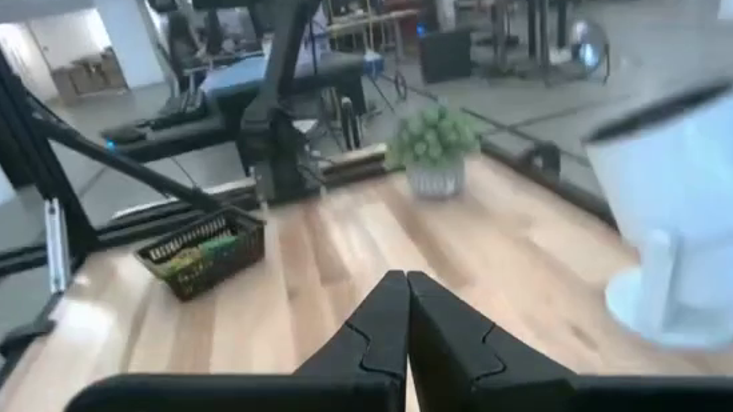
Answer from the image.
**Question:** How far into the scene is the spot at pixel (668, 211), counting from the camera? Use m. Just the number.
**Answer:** 0.31

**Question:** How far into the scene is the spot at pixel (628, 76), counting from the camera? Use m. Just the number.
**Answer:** 3.72

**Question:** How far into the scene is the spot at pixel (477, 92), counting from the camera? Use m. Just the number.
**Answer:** 4.10

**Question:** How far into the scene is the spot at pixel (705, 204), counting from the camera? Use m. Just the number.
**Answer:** 0.30

